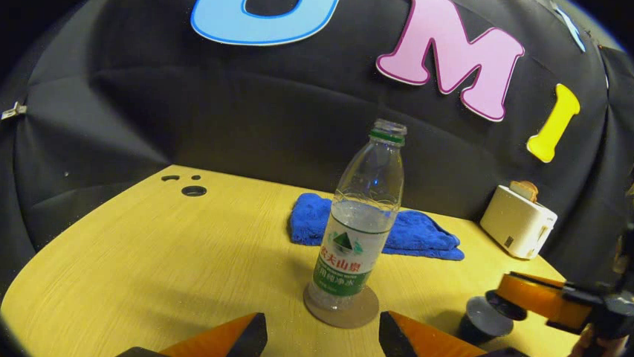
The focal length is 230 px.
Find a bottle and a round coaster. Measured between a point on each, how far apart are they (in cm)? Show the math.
Bottle: at (366, 204), depth ≈ 19.9 cm
Round coaster: at (352, 317), depth ≈ 26.6 cm
Gap across the image ≈ 16.2 cm
Depth gap = 26.6 − 19.9 = 6.7 cm
Straight-line distance = √(gap across the image² + depth gap²) = √(16.2² + 6.7²) = 17.5 cm
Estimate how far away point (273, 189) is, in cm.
54.5
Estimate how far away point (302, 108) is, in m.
0.426
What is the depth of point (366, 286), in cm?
32.6
